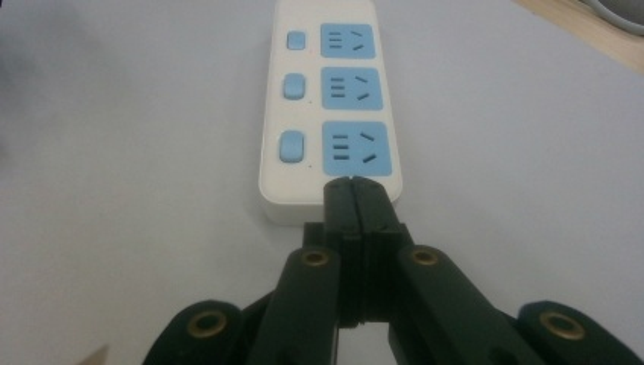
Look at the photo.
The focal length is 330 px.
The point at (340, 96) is 31 millimetres above the table.
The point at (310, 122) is 30 millimetres above the table.
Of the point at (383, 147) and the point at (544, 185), the point at (383, 147) is higher.
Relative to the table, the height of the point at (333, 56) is 30 millimetres.
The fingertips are 71 millimetres off the table.
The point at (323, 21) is 30 millimetres above the table.
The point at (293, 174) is 29 millimetres above the table.
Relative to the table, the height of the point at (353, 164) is 30 millimetres.
